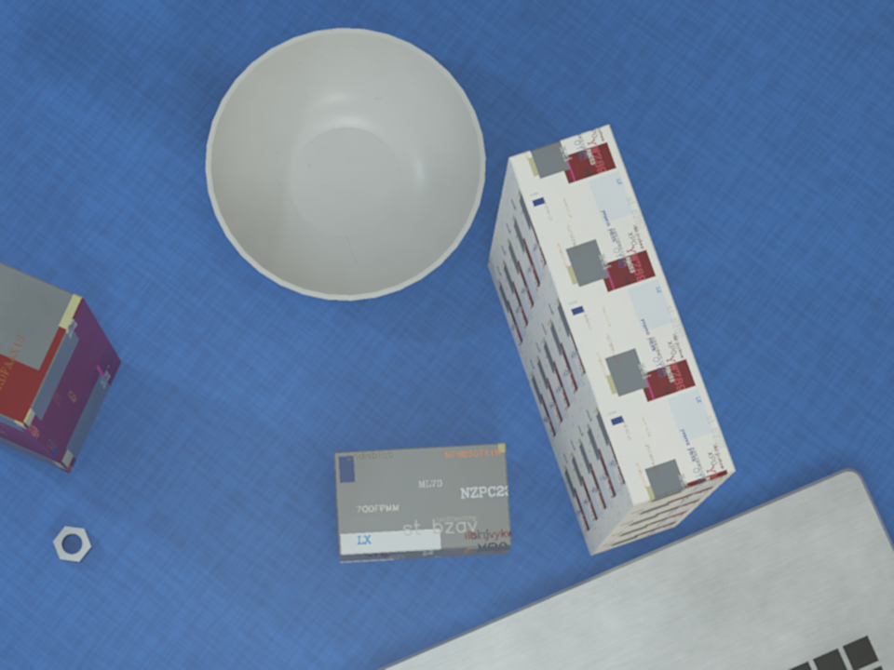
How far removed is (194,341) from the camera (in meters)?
1.571

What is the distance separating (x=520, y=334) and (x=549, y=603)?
6.19 inches

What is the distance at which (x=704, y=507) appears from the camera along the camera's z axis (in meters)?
1.561

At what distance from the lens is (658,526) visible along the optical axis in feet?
4.934

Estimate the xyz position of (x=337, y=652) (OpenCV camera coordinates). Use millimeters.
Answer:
(-64, 185, 1541)

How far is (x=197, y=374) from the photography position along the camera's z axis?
156.7 centimetres

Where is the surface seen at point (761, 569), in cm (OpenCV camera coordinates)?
(18.3, 13.6, 154.3)

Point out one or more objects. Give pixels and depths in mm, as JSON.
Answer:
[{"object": "nut", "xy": [64, 536], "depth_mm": 1539}]

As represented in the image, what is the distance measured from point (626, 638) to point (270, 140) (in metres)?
0.363

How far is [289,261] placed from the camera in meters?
1.558

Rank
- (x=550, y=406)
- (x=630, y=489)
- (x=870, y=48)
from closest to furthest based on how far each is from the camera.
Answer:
1. (x=630, y=489)
2. (x=550, y=406)
3. (x=870, y=48)

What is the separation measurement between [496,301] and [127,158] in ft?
0.779

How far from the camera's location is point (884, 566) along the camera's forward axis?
154.5 centimetres

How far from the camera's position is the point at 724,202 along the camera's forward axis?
5.226 ft

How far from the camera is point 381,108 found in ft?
5.211

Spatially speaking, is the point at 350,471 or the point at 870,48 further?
the point at 870,48

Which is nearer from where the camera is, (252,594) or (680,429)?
(680,429)

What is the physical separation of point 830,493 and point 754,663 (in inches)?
4.31
